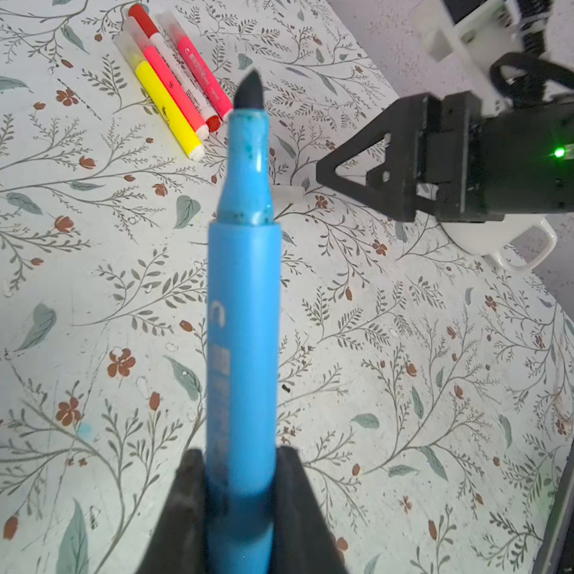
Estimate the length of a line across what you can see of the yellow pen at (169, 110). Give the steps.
Real size ≈ 13.8 cm
Opposite edges: (119, 33), (200, 158)
Size in the image = √((200 - 119)² + (158 - 33)²) = 149 px
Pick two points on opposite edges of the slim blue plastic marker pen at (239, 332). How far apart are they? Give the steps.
Real size ≈ 1.3 cm
Opposite edges: (208, 332), (278, 333)
Size in the image = √((278 - 208)² + (333 - 332)²) = 70 px
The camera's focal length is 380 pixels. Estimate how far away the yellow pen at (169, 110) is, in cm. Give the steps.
Depth = focal length × real size / size in the image = 380 × 13.8 / 149 = 35.2 cm
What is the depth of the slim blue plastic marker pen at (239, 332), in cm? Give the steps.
Depth = focal length × real size / size in the image = 380 × 1.3 / 70 = 7.1 cm
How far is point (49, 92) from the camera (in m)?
0.297
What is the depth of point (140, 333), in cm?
24.3
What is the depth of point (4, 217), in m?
0.239
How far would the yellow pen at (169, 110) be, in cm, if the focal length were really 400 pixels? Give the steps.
Depth = focal length × real size / size in the image = 400 × 13.8 / 149 = 37.0 cm
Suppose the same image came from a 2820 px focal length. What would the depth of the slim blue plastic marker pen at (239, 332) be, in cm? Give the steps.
Depth = focal length × real size / size in the image = 2820 × 1.3 / 70 = 52.4 cm
